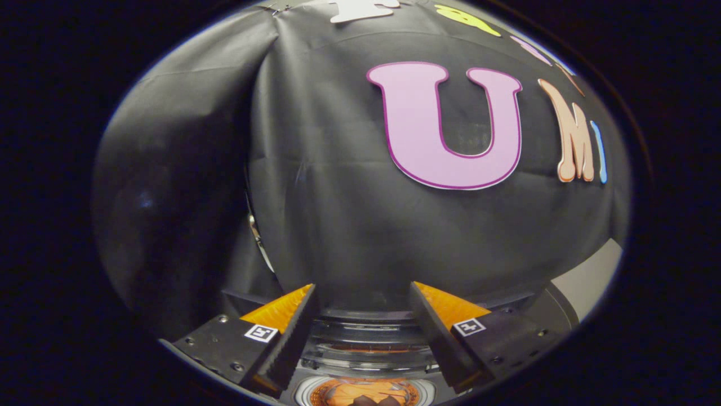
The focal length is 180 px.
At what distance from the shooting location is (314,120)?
0.999 ft

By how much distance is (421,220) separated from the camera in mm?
337

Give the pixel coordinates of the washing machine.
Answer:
[366,344]

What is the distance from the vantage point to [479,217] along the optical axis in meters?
0.310

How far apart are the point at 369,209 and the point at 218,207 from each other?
0.282 metres

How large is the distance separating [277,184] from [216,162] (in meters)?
0.132

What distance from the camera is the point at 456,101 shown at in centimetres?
25.0

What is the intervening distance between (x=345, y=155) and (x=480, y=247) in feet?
1.131

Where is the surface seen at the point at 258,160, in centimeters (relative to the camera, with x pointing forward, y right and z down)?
(29.8, -20.0, -10.7)

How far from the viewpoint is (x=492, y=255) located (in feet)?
1.062

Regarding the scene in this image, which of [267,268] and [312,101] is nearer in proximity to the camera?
[312,101]

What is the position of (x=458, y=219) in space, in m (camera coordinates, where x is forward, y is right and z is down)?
(0.322, 0.180, 0.020)

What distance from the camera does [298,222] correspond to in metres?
0.360

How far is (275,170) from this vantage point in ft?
1.020

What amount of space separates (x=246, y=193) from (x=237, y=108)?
0.200 metres

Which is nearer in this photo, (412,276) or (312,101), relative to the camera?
(312,101)

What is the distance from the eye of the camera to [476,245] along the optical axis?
327mm
